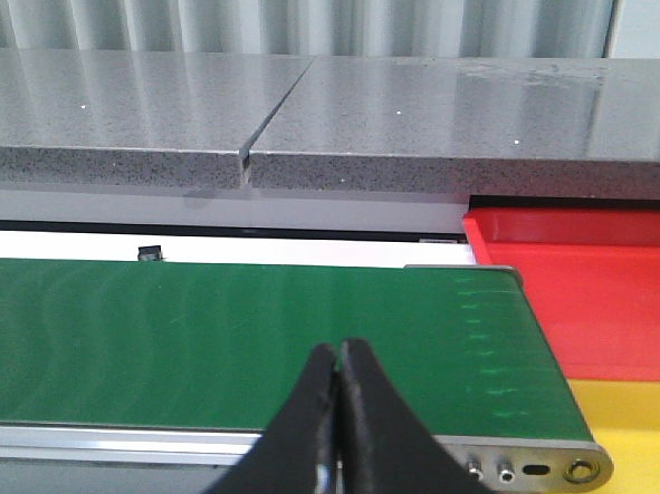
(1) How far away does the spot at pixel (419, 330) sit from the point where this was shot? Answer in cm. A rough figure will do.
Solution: around 32 cm
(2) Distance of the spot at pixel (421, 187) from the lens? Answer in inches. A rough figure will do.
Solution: around 21 in
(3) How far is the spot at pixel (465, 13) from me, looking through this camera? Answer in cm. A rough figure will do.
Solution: around 99 cm
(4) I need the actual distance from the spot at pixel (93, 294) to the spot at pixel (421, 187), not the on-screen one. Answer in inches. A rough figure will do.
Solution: around 12 in
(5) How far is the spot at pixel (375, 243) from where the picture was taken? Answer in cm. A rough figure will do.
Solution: around 56 cm
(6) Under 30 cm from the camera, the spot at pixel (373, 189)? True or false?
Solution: false
